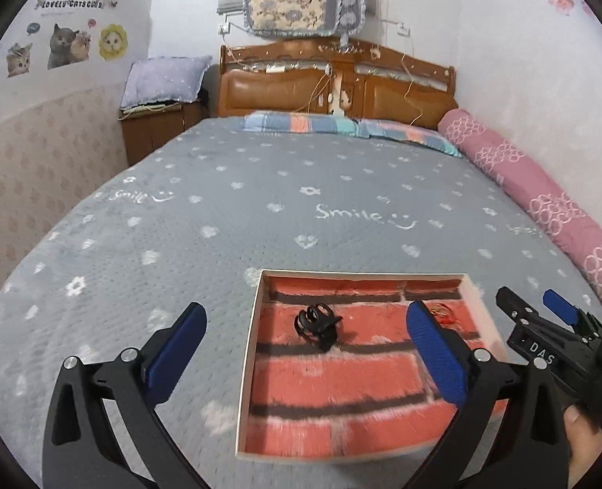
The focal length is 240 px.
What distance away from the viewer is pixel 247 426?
7.53 inches

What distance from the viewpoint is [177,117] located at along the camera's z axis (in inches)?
50.40

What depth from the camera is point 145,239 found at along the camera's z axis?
1.354ft

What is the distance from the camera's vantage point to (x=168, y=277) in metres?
0.345

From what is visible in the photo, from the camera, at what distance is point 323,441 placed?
0.600 feet

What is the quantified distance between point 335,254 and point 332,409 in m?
0.259

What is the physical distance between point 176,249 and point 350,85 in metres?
1.564

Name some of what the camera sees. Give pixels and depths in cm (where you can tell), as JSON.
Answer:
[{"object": "wooden headboard", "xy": [337, 88], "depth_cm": 138.7}, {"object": "wooden nightstand", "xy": [155, 131], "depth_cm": 132.8}, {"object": "grey bedspread", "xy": [210, 230], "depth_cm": 45.6}, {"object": "pink bolster", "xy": [537, 198]}, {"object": "shallow tray", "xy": [250, 354], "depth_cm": 24.0}]

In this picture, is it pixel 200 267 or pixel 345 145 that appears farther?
pixel 345 145

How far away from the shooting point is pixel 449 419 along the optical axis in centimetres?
18.7

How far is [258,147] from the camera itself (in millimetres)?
926

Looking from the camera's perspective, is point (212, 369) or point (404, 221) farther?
point (404, 221)

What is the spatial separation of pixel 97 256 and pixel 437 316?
1.998 feet

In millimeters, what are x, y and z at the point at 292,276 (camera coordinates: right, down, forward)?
(-11, 44, 332)

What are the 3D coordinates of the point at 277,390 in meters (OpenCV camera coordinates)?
(-0.025, 0.158, 0.228)

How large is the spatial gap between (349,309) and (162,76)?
181.3cm

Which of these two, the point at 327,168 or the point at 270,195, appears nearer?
the point at 270,195

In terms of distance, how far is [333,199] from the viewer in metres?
0.589
